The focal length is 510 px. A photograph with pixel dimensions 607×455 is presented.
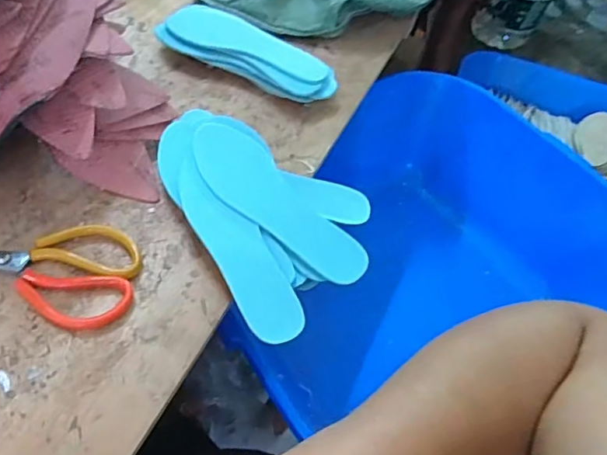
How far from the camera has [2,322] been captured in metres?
0.398

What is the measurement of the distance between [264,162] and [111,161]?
0.162 meters

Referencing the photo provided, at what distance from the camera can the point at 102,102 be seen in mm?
477

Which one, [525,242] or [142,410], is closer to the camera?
[142,410]

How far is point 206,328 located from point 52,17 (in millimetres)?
334

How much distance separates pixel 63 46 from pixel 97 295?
0.238 meters

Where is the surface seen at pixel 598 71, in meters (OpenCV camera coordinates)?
(1.104, -0.597, 2.208)

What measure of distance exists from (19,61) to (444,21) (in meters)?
1.393

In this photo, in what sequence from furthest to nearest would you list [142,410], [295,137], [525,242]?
[525,242], [295,137], [142,410]

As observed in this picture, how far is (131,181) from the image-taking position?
0.515 meters

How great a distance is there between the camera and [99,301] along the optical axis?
43.0cm

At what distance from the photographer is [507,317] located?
0.335 m

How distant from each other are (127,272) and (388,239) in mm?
560

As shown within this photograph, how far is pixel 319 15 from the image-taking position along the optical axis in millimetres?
731

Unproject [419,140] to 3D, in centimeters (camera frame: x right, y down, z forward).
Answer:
(19.3, -15.2, 93.9)

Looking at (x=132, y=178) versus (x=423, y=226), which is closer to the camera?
(x=132, y=178)

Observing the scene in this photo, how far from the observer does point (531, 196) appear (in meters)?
0.883

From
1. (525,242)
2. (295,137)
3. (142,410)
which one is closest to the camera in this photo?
(142,410)

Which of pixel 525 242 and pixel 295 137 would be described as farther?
pixel 525 242

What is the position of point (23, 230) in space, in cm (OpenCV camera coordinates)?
(-27.4, 0.3, 45.7)

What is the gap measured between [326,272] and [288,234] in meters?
0.051

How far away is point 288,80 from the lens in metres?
0.637

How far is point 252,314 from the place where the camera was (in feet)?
1.441
